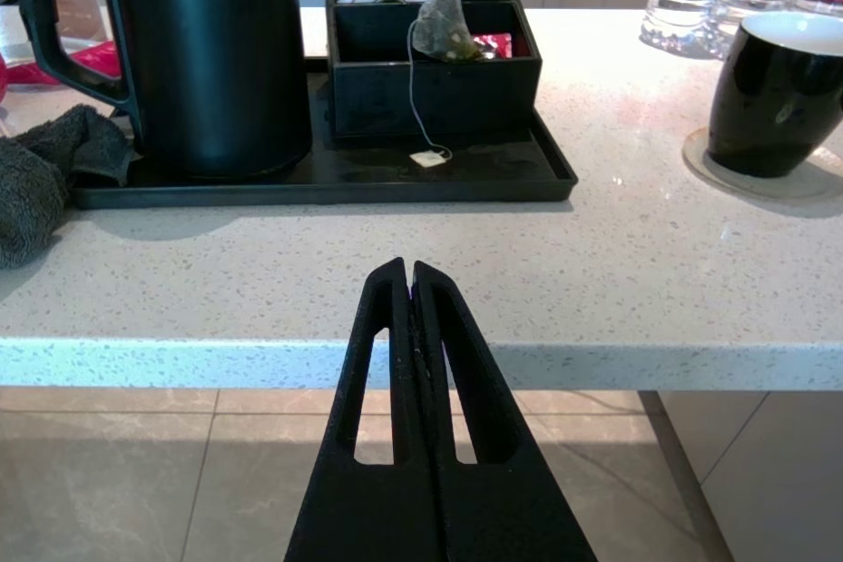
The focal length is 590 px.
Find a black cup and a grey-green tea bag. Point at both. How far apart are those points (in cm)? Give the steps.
Black cup: pixel (789, 93), depth ≈ 40.3 cm
Grey-green tea bag: pixel (445, 27), depth ≈ 43.4 cm
Offset across the image ≈ 24.4 cm
Depth offset = 43.4 − 40.3 = 3.1 cm
Distance = √(offset across the image² + depth offset²) = √(24.4² + 3.1²) = 24.6 cm
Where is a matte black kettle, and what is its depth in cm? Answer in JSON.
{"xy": [213, 73], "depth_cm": 38.5}
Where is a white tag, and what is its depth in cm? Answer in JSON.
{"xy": [427, 157], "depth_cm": 46.0}
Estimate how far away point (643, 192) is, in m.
0.425
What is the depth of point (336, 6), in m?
0.486
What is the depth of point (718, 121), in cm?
44.4
